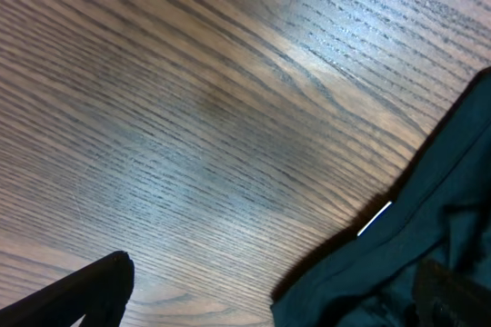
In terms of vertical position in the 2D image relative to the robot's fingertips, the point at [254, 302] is further down.
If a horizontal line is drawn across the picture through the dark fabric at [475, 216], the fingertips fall below it.
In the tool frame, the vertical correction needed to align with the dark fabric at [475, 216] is 1.0 inches down.
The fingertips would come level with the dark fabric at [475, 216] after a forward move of 2.5 inches.
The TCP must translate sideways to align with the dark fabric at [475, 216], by 4.4 inches right.
